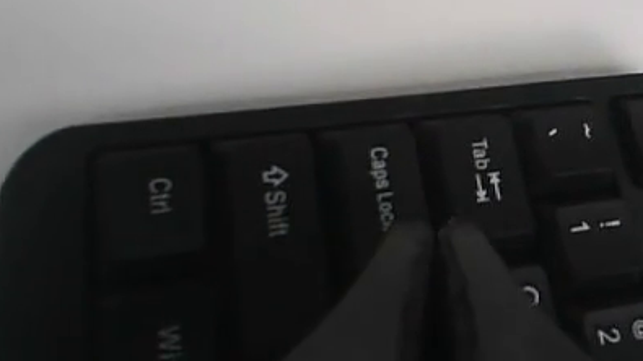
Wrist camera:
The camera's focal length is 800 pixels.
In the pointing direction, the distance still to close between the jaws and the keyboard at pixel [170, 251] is 1.4 centimeters.
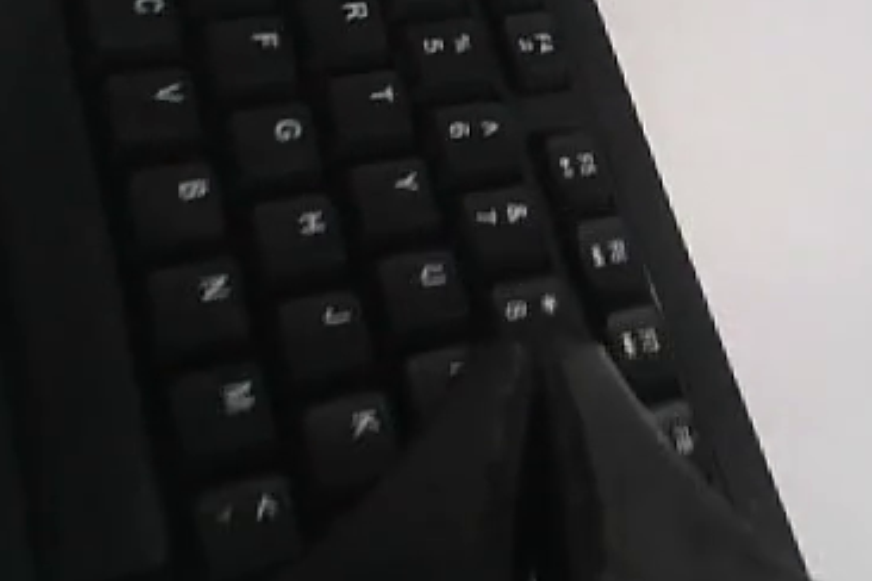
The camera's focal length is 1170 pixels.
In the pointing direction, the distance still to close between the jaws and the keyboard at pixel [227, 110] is 10.0 centimeters.
